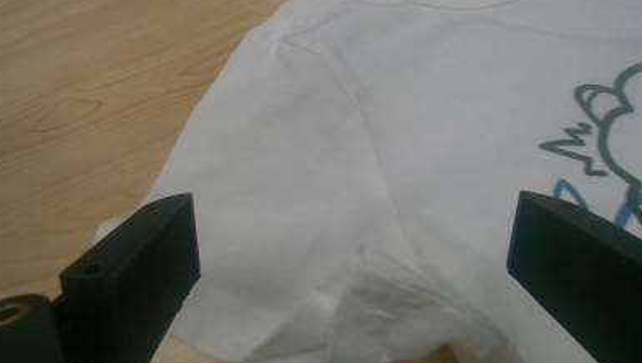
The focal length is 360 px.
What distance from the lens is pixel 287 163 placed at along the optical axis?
149 mm

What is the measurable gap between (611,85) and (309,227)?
15.3 centimetres

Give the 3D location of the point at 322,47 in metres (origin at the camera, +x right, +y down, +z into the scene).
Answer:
(0.001, -0.065, 0.176)

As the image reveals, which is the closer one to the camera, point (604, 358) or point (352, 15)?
point (604, 358)

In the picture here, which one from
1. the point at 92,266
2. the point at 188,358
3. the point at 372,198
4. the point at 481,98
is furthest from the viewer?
the point at 481,98

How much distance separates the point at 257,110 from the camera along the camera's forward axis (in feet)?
0.526

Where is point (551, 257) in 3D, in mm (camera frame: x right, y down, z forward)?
(50, 17, 78)

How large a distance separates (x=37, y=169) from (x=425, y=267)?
0.162 m

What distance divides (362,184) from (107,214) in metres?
0.102

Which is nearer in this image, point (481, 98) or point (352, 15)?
point (481, 98)

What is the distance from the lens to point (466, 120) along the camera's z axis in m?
0.158

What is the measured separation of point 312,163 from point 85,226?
0.303 feet

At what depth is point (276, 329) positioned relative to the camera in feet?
0.400

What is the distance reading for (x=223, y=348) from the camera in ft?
0.391

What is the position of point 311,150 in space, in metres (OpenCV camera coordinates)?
(-0.004, -0.013, 0.152)

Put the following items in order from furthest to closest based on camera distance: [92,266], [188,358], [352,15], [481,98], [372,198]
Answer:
[352,15] → [481,98] → [372,198] → [188,358] → [92,266]

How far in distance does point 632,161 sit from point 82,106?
23.9cm

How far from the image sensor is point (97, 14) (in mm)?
186

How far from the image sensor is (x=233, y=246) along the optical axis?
134 millimetres

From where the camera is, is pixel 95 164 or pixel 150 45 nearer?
pixel 95 164

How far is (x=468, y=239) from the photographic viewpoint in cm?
13.6

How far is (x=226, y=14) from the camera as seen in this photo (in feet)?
0.610

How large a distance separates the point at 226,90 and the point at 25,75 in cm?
9.8
